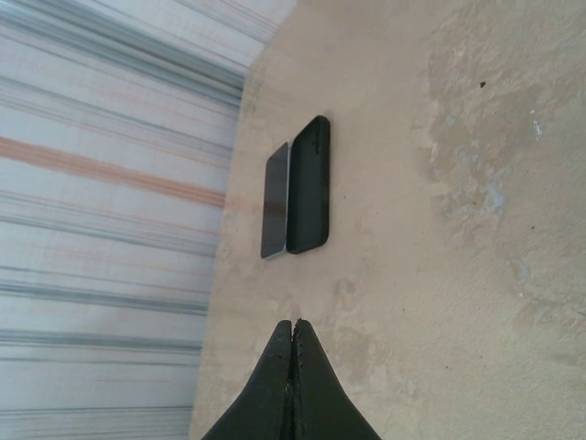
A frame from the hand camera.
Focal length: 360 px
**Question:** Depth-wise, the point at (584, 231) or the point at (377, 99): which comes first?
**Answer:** The point at (584, 231)

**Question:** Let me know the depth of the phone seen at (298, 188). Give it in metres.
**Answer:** 0.43 m

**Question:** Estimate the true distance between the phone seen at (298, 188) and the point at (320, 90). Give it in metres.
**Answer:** 0.13 m

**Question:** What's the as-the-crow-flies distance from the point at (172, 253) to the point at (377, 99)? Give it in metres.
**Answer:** 0.51 m

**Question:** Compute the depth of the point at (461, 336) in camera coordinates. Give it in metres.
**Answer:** 0.21 m

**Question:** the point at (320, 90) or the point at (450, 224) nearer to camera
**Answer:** The point at (450, 224)

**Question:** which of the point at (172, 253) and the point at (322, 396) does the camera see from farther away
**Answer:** The point at (172, 253)

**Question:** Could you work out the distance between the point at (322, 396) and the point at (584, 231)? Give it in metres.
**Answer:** 0.17 m

